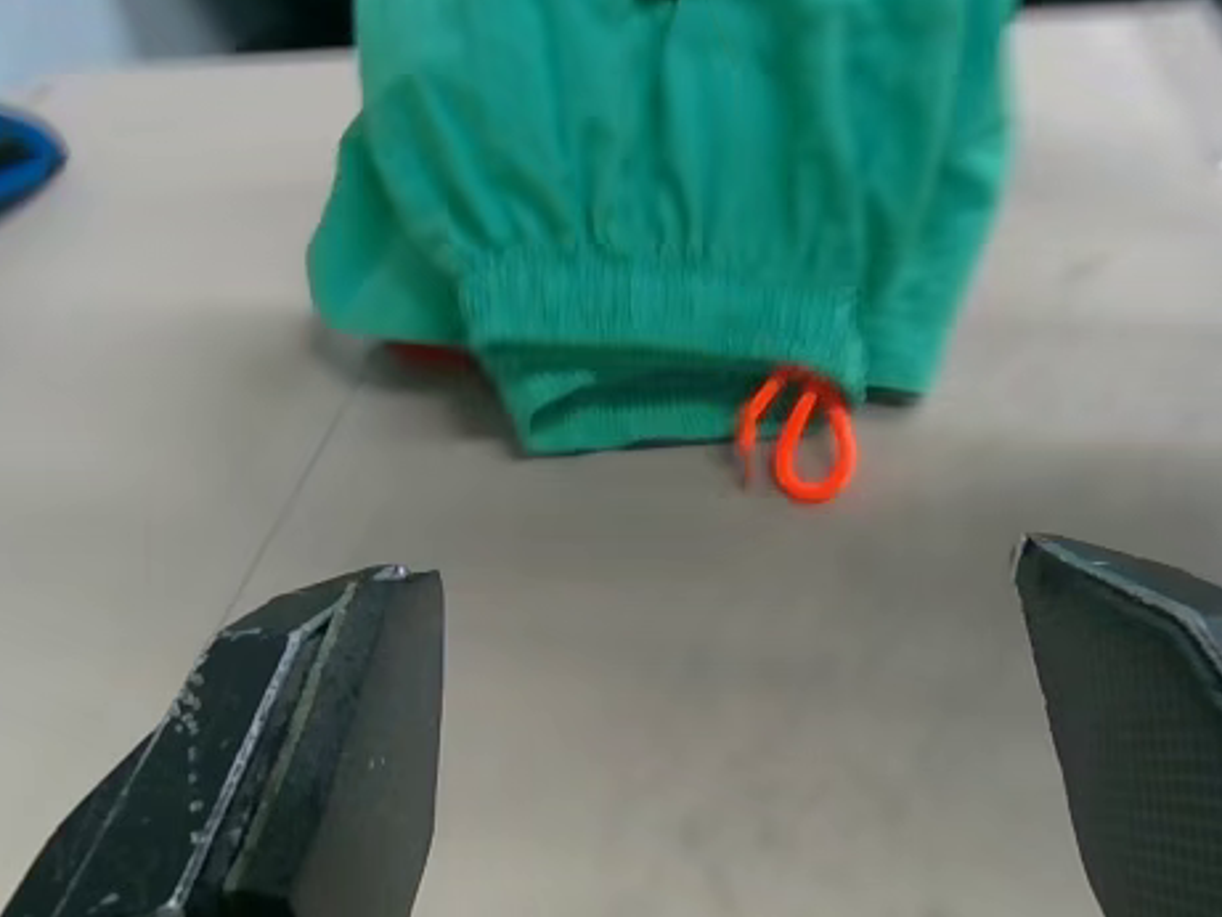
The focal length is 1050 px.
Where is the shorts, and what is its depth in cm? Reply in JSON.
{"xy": [674, 141], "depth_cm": 32.6}
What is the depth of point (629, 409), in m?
0.355
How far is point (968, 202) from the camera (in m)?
0.350
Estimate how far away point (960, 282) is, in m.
0.354
